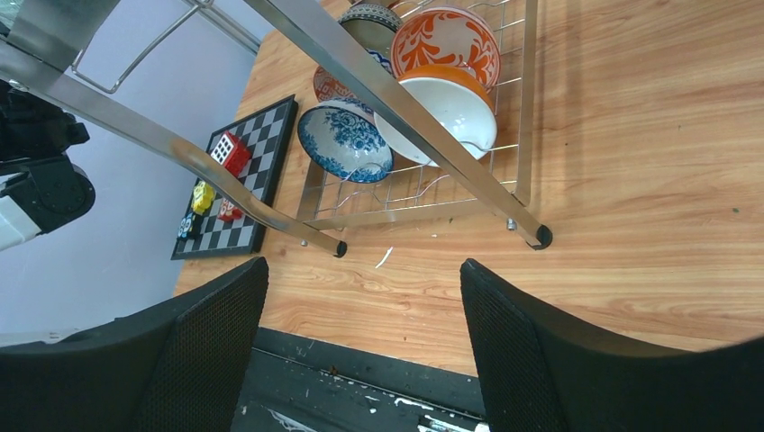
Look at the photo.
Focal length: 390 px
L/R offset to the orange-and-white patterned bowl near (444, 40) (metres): 0.08 right
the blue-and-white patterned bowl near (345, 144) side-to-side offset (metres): 0.04 left
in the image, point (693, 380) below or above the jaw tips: below
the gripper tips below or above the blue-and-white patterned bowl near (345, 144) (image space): below
